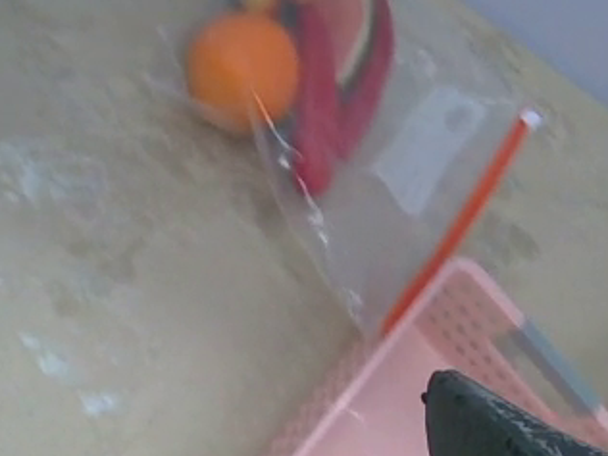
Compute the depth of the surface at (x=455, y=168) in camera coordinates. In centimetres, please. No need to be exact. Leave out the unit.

58

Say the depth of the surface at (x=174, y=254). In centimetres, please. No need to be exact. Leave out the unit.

49

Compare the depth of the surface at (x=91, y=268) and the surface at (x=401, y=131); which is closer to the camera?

surface at (x=91, y=268)

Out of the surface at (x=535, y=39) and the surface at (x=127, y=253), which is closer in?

surface at (x=127, y=253)

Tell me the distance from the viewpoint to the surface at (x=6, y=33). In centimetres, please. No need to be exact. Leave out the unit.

48

